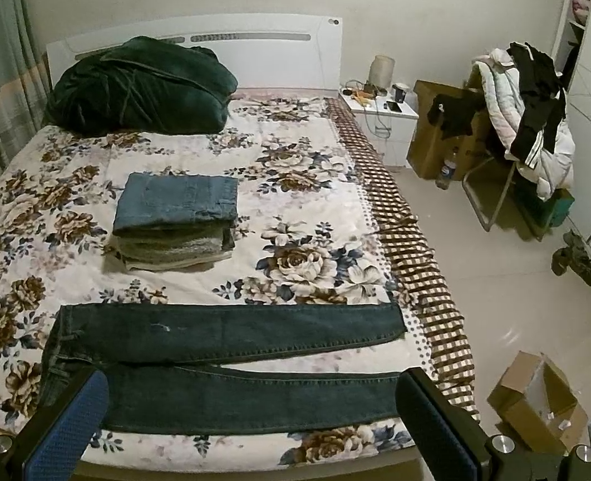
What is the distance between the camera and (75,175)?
1202 mm

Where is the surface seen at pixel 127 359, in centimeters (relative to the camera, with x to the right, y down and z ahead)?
(-36.6, 26.1, 67.0)

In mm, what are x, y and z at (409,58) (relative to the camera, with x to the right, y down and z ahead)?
(874, -1332, 2219)

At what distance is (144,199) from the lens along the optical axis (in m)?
0.834

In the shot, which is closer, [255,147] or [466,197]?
[255,147]

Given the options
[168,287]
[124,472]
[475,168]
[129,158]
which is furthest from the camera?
[475,168]

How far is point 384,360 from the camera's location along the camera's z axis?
76.0cm

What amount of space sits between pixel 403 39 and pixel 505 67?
29.79 inches

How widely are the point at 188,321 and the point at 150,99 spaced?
1.128 meters

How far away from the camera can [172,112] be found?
1.439m

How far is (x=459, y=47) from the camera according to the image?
2.158m

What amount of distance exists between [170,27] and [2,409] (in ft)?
7.281

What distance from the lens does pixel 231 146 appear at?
1.465 meters

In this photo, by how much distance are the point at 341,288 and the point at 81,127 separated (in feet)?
4.733

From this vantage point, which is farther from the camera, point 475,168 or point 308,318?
point 475,168

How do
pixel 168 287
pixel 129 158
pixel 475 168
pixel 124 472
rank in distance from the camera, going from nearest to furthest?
pixel 124 472
pixel 168 287
pixel 129 158
pixel 475 168

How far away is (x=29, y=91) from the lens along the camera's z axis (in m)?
1.697

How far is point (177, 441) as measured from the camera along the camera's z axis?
22.96 inches

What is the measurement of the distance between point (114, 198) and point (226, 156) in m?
0.490

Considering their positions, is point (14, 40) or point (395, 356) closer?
point (395, 356)

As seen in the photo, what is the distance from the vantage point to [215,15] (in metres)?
1.839

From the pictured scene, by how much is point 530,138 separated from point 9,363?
248.2 cm

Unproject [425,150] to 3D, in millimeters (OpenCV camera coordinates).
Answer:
(948, -650, 2341)
